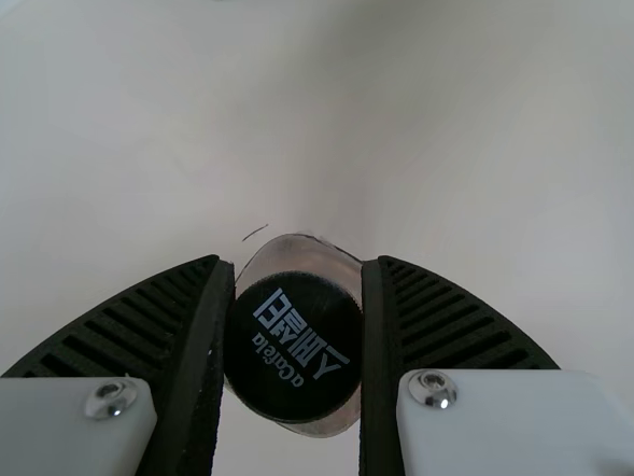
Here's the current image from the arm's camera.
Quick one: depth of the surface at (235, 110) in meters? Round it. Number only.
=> 0.34
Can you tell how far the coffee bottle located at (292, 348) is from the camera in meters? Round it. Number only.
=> 0.11
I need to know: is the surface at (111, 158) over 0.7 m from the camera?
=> no
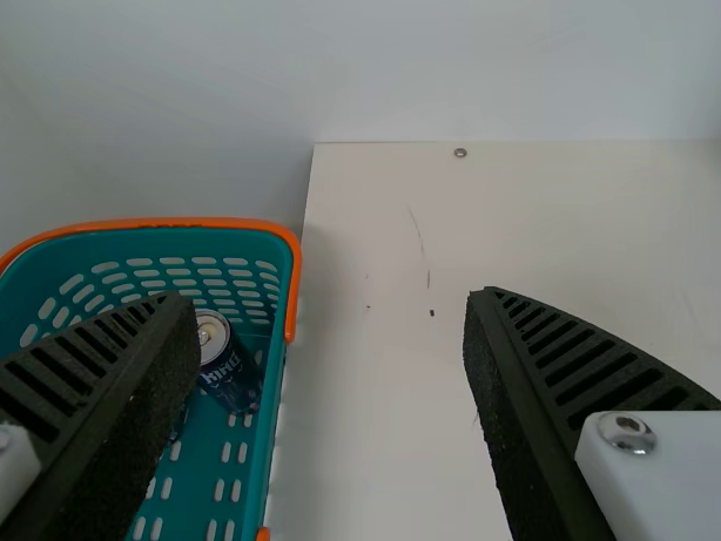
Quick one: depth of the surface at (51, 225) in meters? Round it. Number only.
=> 0.54
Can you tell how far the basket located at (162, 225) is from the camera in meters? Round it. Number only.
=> 0.44
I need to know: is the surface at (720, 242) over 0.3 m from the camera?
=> yes
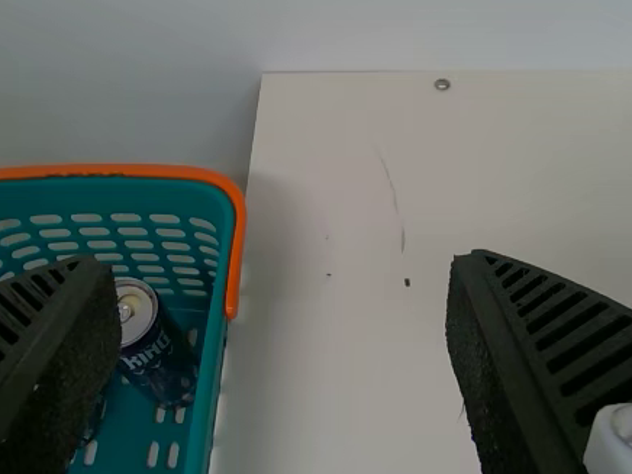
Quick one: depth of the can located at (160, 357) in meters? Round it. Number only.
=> 0.42
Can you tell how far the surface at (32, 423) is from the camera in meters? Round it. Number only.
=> 0.08
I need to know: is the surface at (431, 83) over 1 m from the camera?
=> no
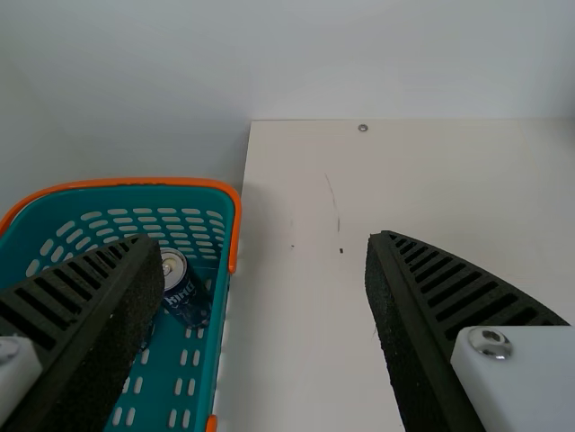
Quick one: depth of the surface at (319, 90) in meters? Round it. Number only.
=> 0.49
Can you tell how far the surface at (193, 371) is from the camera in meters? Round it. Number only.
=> 0.48
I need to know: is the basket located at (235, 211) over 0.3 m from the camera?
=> yes
